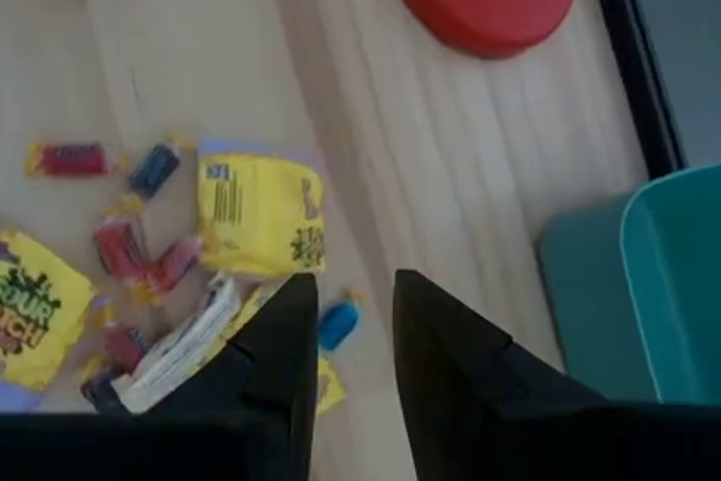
**In this image, would the yellow packet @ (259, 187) be right or left of the blue bin @ (645, 277)?**
Left.

**Is the blue bin @ (645, 277) down or up from the yellow packet as it appears in the image?**
Down.

